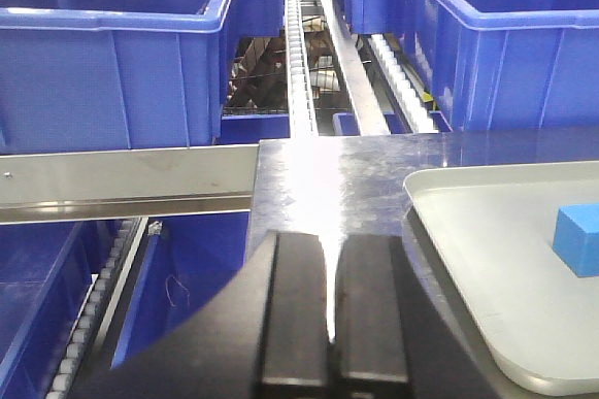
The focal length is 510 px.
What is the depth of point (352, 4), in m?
0.986
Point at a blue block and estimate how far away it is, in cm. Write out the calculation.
Position in the image: (595, 239)
Edge pixels: (594, 203), (594, 275)
Size in the image = 275 - 203 = 72 px
Physical size ≈ 5.0 cm
Depth = focal length * physical size / size in the image = 510 * 5.0 / 72 = 35.4 cm
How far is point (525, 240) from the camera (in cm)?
38.6
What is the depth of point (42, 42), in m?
0.518
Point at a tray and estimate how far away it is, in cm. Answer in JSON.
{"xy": [485, 273], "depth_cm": 35.2}
